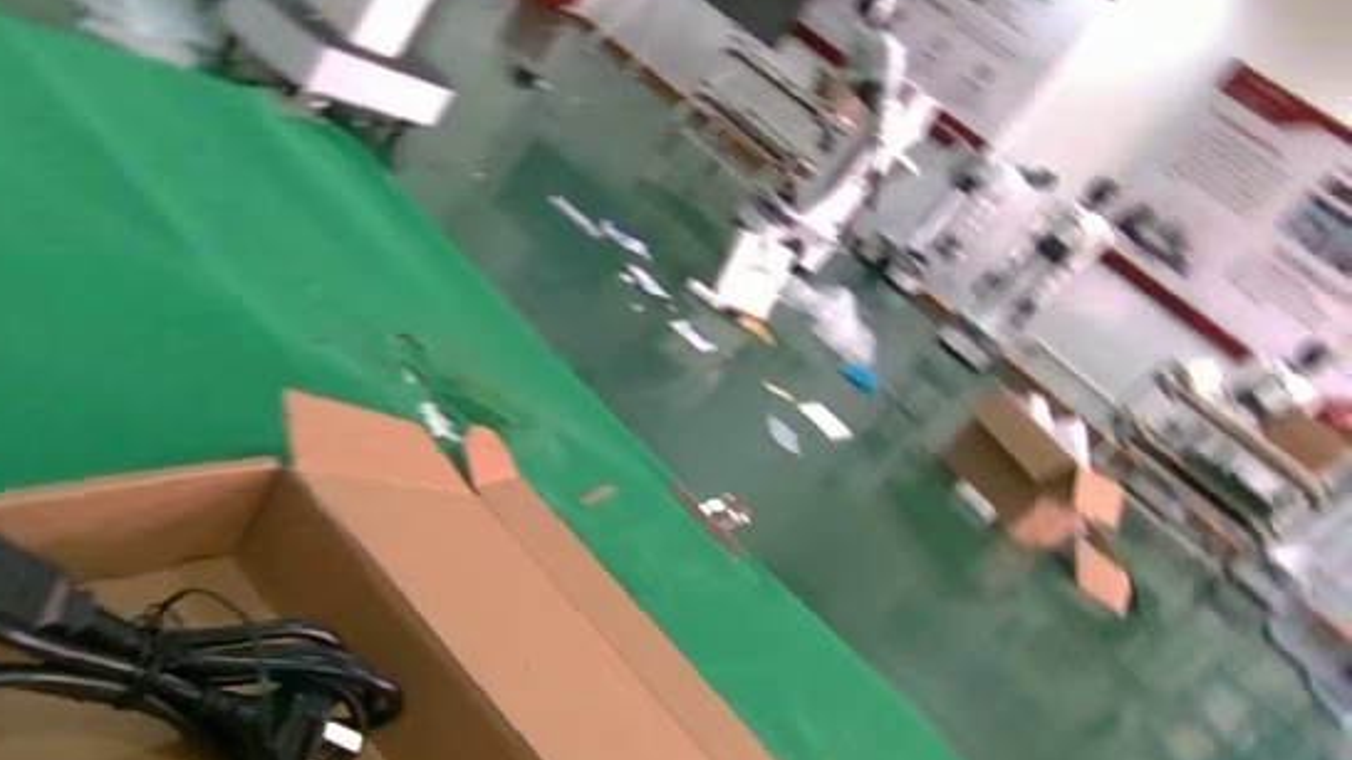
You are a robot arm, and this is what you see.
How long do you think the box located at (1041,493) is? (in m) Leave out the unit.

0.54

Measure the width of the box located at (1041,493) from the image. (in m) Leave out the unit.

0.37

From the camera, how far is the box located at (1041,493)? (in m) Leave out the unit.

3.65

